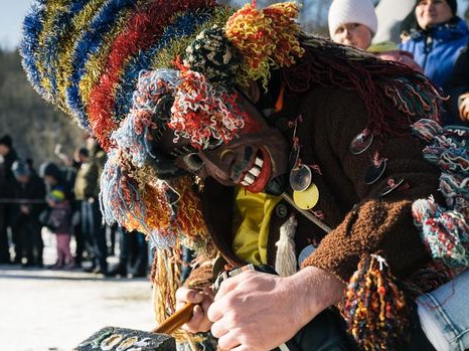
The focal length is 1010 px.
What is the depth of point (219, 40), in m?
1.110
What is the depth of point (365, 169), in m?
1.113
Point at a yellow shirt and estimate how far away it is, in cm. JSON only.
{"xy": [252, 224], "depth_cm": 132.3}
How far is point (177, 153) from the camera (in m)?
1.187
